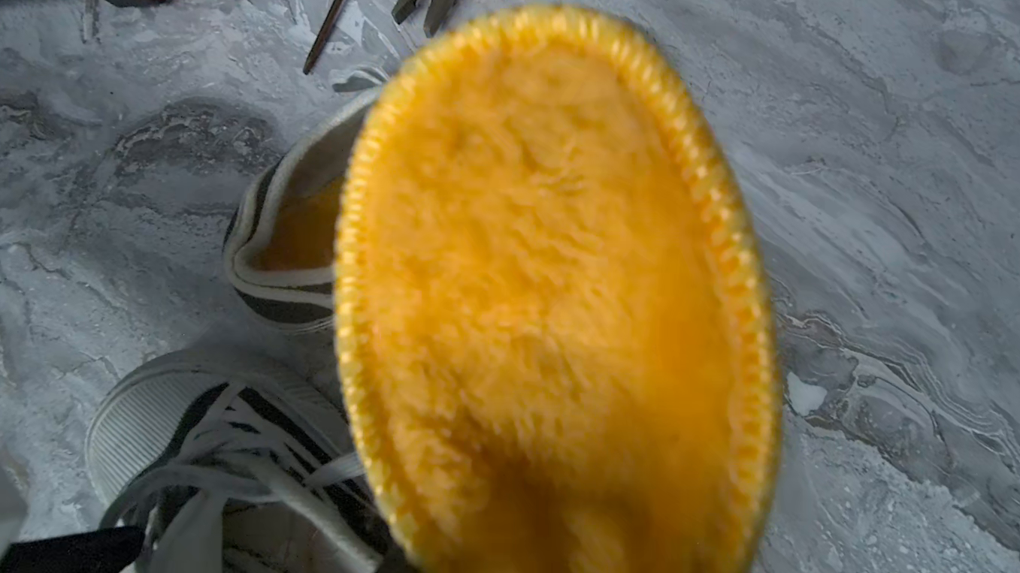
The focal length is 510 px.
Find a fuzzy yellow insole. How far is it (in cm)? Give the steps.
Pixel: (556, 349)
Edge pixels: (344, 389), (772, 345)
Size in the image = sqrt((772 - 344)^2 + (389 - 345)^2) = 430 px
Physical size ≈ 6.2 cm
Distance = focal length * physical size / size in the image = 510 * 6.2 / 430 = 7.4 cm
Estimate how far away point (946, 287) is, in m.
0.28
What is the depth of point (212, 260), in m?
0.30
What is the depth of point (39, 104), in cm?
33.0
